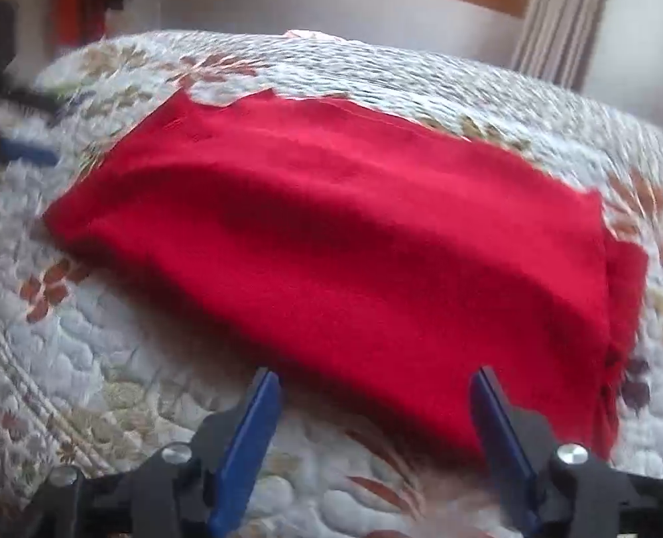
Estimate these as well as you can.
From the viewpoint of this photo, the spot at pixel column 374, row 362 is 19.2 centimeters away.
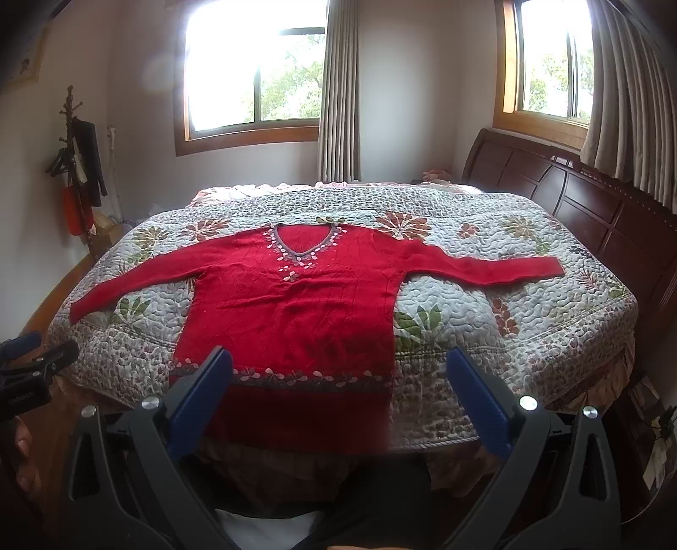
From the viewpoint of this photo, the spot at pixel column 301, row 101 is 199.0 centimeters away.
